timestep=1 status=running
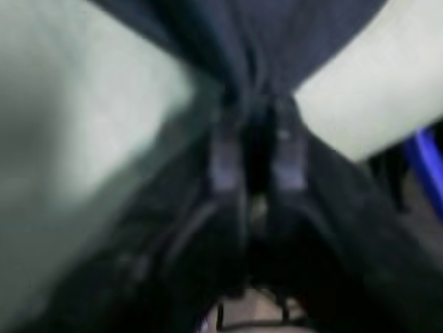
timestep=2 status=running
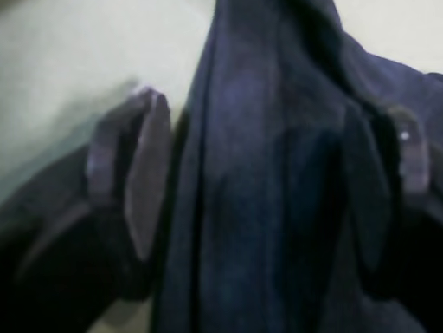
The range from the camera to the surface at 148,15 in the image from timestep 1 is 103 mm.
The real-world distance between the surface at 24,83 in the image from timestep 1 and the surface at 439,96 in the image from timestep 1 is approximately 125 mm.
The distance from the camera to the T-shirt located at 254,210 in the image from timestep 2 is 119 mm.
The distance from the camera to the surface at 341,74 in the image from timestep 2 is 129 mm.
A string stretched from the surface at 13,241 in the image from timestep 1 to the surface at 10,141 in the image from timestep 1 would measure 20 mm.
